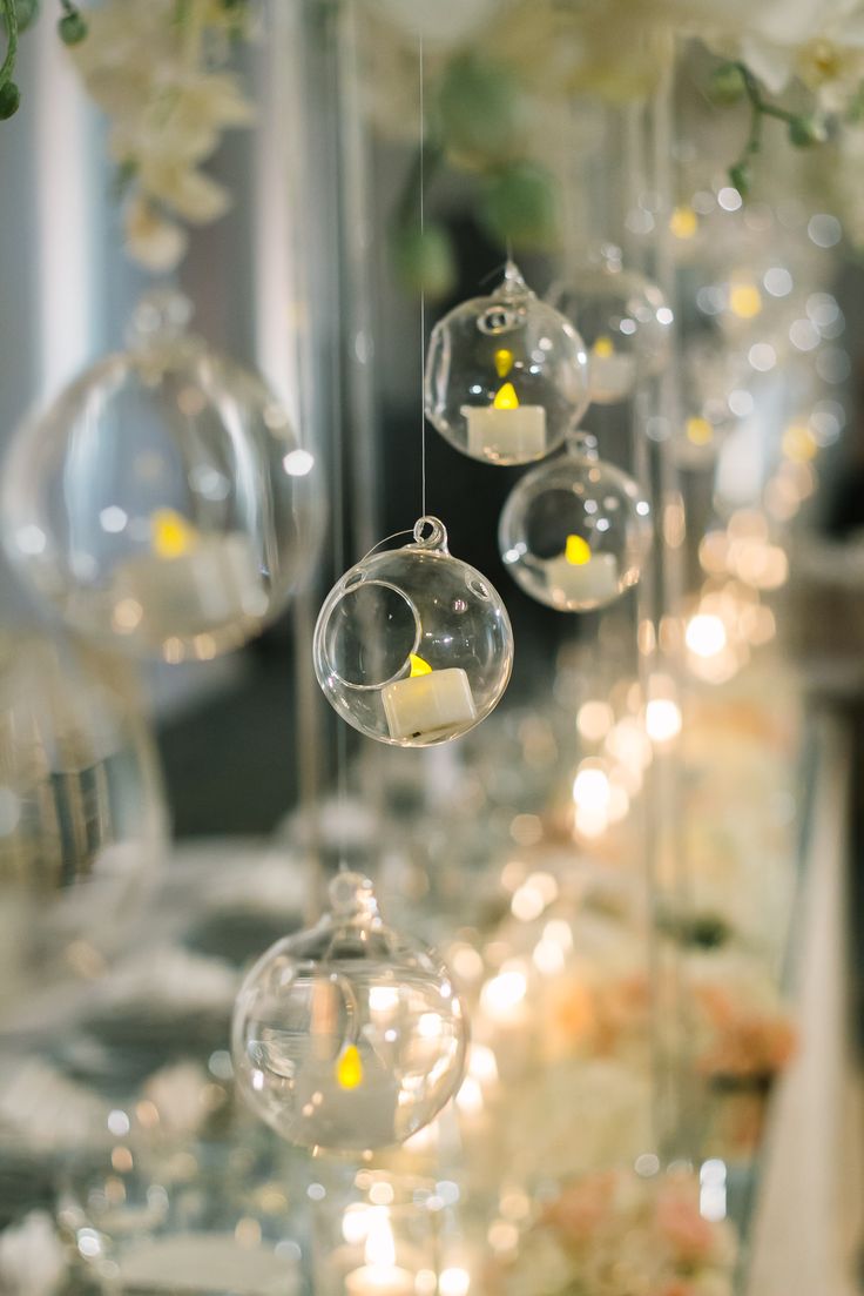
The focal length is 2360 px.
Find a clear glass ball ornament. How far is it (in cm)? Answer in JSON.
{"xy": [349, 1031], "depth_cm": 80.3}
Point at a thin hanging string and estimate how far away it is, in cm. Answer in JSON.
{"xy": [339, 569], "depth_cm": 90.8}
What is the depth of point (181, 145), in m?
1.051
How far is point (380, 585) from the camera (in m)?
0.740
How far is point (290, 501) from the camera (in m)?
1.098
